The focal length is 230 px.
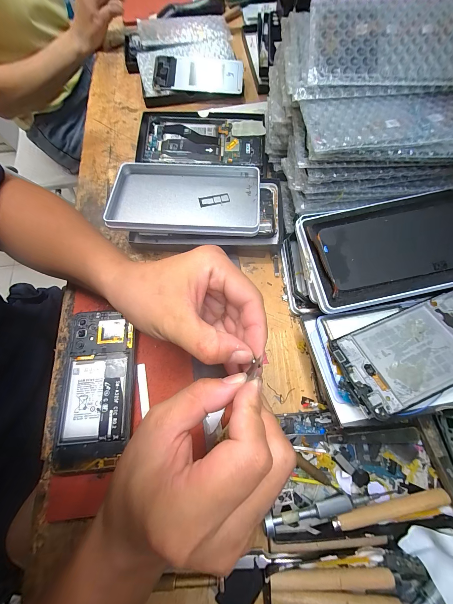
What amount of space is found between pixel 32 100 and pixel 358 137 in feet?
2.032

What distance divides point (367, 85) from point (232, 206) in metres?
0.166

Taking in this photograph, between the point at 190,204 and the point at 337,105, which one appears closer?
the point at 337,105

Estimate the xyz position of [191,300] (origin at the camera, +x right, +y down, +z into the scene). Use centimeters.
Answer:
(-2.5, -0.1, 16.5)

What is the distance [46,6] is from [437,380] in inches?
33.86

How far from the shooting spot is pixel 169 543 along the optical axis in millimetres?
95

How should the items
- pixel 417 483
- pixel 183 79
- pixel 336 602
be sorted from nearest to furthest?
pixel 336 602
pixel 417 483
pixel 183 79

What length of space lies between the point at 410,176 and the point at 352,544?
34.4 cm

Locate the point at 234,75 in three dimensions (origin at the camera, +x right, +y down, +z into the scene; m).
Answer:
(0.014, -0.399, 0.407)

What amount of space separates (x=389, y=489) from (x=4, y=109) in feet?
2.797

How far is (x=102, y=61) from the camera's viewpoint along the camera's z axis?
444 mm

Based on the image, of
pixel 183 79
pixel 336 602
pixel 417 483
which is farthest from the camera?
pixel 183 79

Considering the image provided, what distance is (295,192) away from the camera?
0.262 meters

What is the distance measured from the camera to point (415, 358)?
0.667ft

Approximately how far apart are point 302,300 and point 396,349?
0.099 metres

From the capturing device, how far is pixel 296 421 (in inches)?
9.33

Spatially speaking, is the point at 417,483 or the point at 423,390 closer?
the point at 423,390

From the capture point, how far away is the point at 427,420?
226mm

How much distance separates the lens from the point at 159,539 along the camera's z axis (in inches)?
3.81

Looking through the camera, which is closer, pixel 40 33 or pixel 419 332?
pixel 419 332

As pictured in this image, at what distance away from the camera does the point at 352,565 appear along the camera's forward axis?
0.198 meters

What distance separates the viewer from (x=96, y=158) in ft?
1.190

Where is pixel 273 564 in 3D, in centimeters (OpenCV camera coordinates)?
(3.9, 21.9, 19.3)
